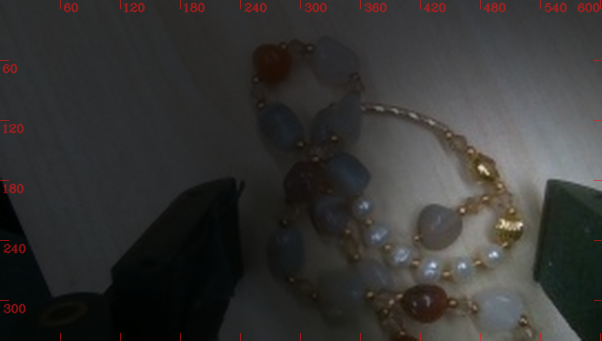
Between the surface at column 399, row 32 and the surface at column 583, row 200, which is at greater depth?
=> surface at column 399, row 32
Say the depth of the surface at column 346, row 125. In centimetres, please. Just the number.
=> 11
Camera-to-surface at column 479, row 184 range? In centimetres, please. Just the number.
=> 10
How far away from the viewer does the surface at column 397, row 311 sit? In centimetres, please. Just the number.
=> 10
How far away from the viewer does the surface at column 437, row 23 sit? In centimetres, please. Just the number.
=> 11
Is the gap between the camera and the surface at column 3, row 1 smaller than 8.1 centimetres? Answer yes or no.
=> no
